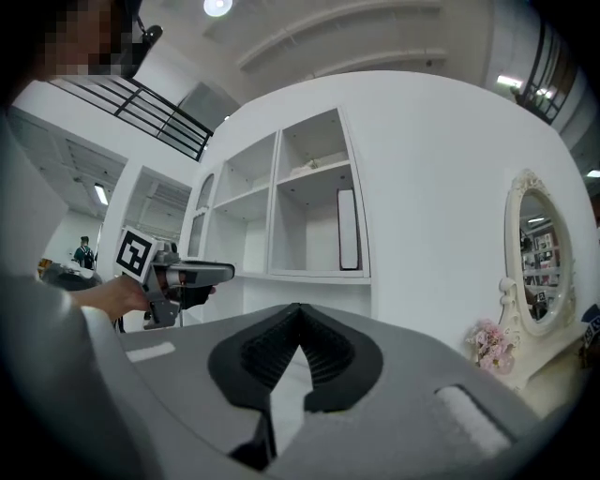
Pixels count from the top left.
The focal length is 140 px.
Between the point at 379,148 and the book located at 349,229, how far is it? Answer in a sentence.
That's roughly 49.4 centimetres.
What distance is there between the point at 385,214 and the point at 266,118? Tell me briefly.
About 134.6 centimetres apart.
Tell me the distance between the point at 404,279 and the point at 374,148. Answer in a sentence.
They're about 57.2 centimetres apart.
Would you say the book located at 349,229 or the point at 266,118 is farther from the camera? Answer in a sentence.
That's the point at 266,118.
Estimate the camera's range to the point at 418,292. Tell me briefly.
Maybe 37.6 centimetres.
